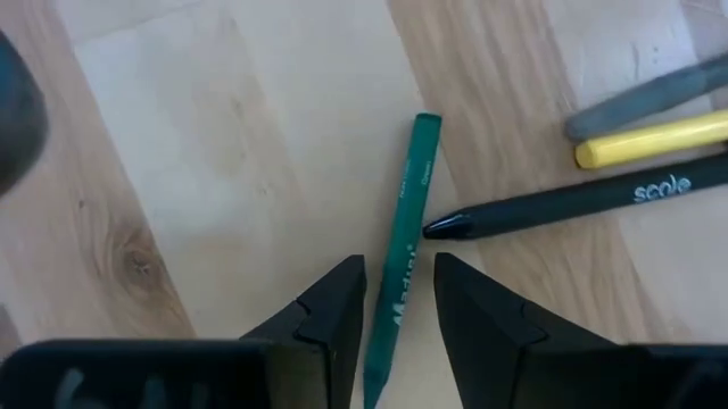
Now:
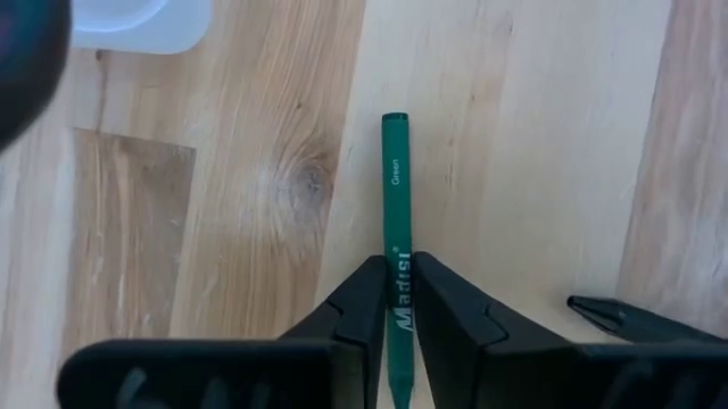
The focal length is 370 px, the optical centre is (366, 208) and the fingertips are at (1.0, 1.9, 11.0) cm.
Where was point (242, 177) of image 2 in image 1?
[66, 295]
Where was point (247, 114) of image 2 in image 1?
[32, 239]
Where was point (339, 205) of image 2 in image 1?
[176, 272]
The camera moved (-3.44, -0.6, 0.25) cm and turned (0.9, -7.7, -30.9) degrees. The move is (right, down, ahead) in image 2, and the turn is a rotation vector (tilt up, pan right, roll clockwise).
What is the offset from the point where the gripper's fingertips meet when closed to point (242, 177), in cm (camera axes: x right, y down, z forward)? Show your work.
In image 1: (66, 295)
Lens distortion: small
Without the rotation = (66, 295) rotated by (-0.9, 7.7, 30.9) degrees = (136, 154)
Shift in x = 136 − 242 = -106 px
Pixels from centre = 136 − 366 = -230 px
Depth = (focal length × move right − pixels from centre × move ahead) / shift = (370 × (-3.44) − (-230) × 0.25) / (-106) = (-1272.8 − (-57.5)) / (-106) = -1215.3 / (-106) = 11.5 cm
Right of the camera = (x − centre x) × depth / focal length = (242 − 366) × 11.5 / 370 = -3.9 cm
Down from the camera = (y − centre y) × depth / focal length = (177 − 208) × 11.5 / 370 = -1.0 cm
Offset = (right, down, depth) − fingertips = (-3.9, -1.0, 11.5) − (1.0, 1.9, 11.0) = (-4.9, -2.9, 0.5) cm
Would closing now pinch that exact spot? no
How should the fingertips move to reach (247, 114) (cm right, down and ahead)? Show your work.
In image 1: (32, 239)
Lens distortion: small
Without the rotation = (32, 239) rotated by (-0.9, 7.7, 30.9) degrees = (138, 95)
Shift in x = 138 − 247 = -109 px
Pixels from centre = 138 − 366 = -228 px
Depth = (focal length × move right − pixels from centre × move ahead) / shift = (370 × (-3.44) − (-228) × 0.25) / (-109) = (-1272.8 − (-57)) / (-109) = -1215.8 / (-109) = 11.2 cm
Right of the camera = (x − centre x) × depth / focal length = (247 − 366) × 11.2 / 370 = -3.6 cm
Down from the camera = (y − centre y) × depth / focal length = (114 − 208) × 11.2 / 370 = -2.8 cm
Offset = (right, down, depth) − fingertips = (-3.6, -2.8, 11.2) − (1.0, 1.9, 11.0) = (-4.6, -4.7, 0.2) cm
Would closing now pinch that exact spot? no
